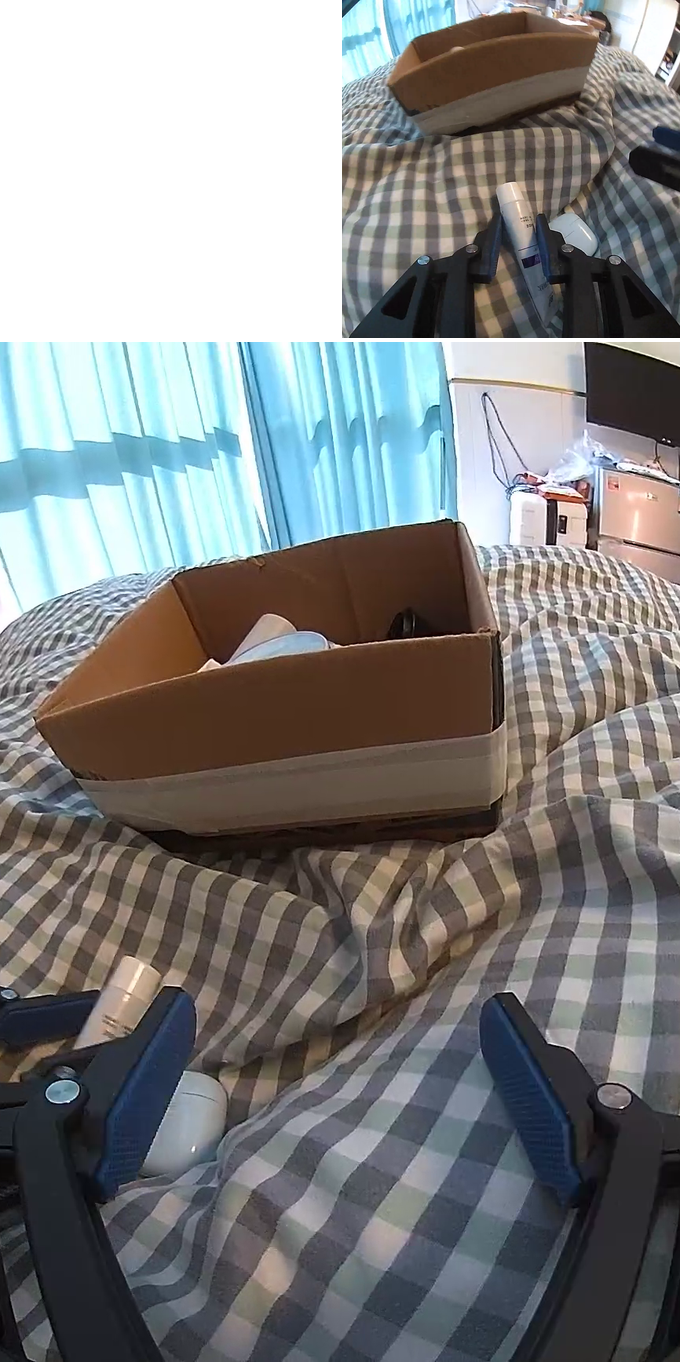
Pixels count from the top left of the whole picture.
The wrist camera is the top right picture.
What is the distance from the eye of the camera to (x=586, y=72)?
6.33 inches

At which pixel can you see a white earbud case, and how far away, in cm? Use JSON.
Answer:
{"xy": [576, 233], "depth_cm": 11.7}

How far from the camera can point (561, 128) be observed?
0.486 ft

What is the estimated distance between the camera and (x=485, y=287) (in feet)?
0.26

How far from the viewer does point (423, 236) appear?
8.3 centimetres

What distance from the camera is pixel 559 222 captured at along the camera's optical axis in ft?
0.42

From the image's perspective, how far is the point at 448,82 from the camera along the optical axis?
0.11 metres

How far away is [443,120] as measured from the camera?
139mm

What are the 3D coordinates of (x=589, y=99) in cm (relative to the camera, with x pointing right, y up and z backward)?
(10.5, 9.7, -18.4)

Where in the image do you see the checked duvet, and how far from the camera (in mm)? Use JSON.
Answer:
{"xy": [420, 195], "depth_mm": 104}

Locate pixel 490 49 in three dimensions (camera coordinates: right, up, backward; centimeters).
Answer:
(-1.7, 9.3, -9.9)

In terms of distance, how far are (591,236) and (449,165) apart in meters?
0.14

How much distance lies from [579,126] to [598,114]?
1.09 inches

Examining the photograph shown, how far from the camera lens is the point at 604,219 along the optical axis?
0.12m

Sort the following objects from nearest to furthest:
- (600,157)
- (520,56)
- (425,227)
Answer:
1. (425,227)
2. (520,56)
3. (600,157)

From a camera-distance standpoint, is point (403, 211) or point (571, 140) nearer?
point (403, 211)

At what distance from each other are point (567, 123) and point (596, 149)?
0.136ft

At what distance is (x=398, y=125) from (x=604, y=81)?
1.076 feet

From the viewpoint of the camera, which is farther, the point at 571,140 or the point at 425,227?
the point at 571,140
